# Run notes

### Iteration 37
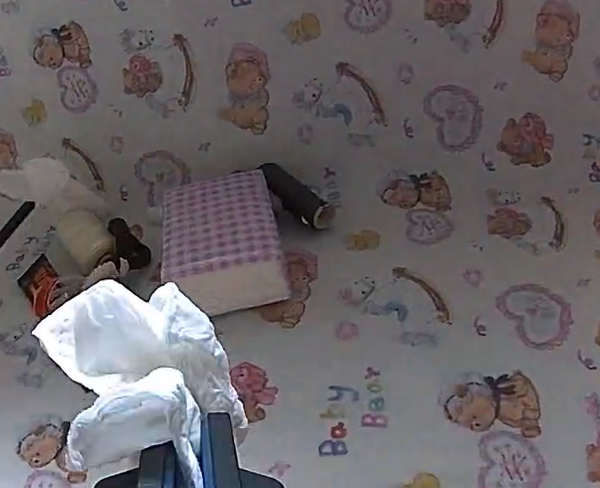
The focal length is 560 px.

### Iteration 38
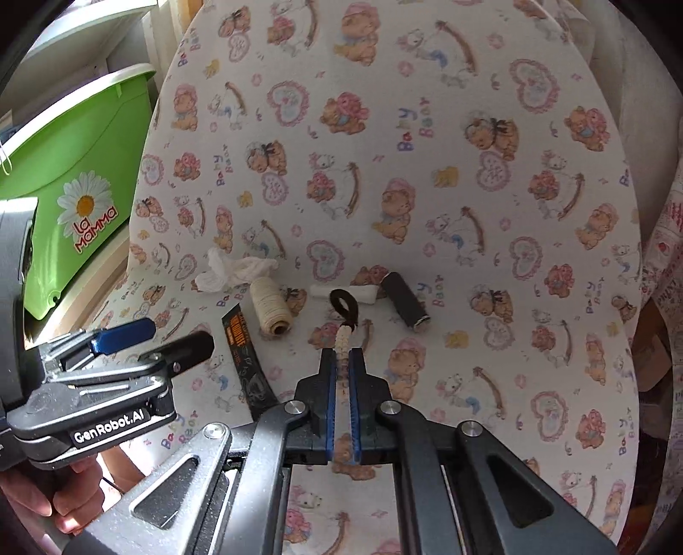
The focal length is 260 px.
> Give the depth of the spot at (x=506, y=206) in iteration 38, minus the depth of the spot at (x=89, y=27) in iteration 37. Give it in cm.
-12.5

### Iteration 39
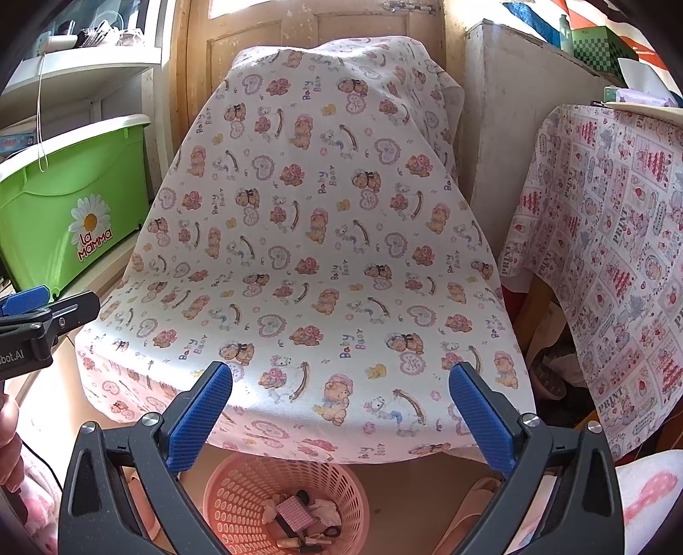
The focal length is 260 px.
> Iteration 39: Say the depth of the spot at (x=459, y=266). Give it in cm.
36.9
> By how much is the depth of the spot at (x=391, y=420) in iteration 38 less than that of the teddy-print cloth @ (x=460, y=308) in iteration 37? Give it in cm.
16.3
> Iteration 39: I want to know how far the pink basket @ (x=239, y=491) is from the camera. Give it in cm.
33.3
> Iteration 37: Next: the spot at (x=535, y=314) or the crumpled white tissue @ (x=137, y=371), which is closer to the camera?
crumpled white tissue @ (x=137, y=371)
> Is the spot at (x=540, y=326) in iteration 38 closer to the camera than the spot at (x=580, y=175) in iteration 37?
Yes.
